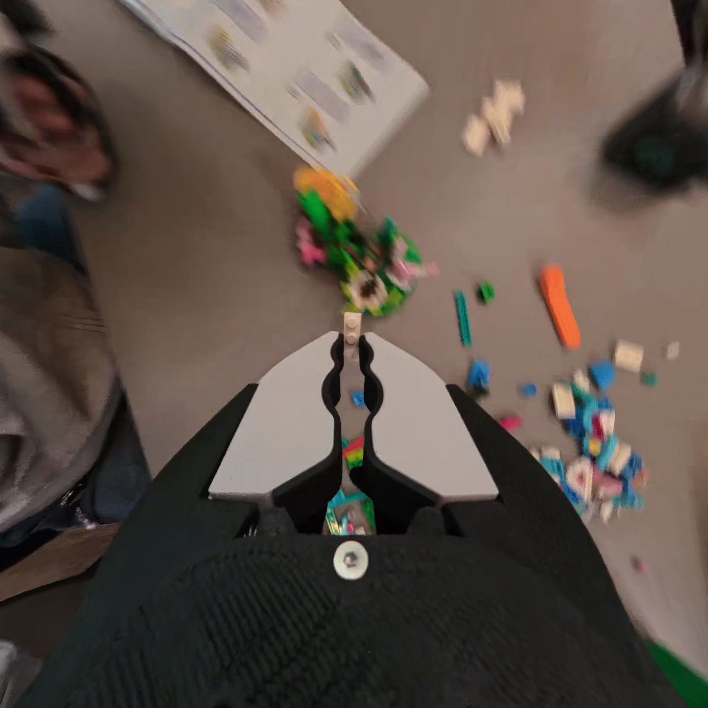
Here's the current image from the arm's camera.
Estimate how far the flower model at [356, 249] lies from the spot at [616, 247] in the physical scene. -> Roughly 25.0 cm in a straight line.
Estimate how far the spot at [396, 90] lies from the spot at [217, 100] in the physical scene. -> Roughly 16.1 cm in a straight line.
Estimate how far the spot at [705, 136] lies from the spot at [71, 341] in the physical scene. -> Roughly 59.4 cm in a straight line.
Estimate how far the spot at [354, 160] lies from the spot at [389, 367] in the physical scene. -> Roughly 24.7 cm in a straight line.
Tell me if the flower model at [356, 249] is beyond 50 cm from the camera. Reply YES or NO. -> NO
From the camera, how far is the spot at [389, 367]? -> Around 10.4 cm.
